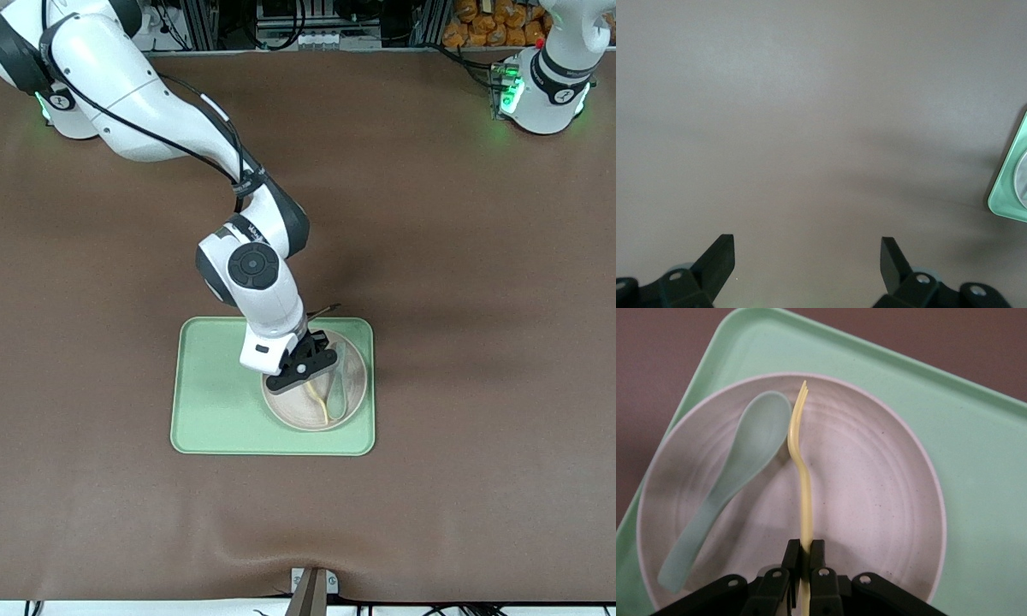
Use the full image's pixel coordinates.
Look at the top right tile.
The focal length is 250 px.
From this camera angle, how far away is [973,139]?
0.54 meters

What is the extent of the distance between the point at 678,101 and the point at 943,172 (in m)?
0.62

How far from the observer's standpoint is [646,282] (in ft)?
2.17

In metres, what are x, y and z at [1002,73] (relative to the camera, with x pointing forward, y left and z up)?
(0.512, -0.372, 0.173)

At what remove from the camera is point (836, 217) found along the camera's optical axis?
59.7 centimetres

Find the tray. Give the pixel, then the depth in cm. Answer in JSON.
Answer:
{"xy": [1009, 196], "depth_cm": 56.2}

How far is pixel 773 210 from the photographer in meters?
0.60

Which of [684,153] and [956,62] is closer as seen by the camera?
[956,62]

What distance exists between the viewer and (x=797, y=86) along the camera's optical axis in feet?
1.75

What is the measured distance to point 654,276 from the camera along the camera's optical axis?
0.66 m

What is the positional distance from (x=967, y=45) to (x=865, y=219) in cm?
43.4

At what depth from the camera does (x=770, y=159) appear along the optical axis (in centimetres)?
57.2

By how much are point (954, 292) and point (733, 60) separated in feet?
1.82

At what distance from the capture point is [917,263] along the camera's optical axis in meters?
0.62

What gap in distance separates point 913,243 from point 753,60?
0.56m

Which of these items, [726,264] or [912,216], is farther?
[912,216]

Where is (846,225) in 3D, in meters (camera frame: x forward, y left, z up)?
(0.601, -0.055, -0.166)

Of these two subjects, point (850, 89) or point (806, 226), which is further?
point (806, 226)
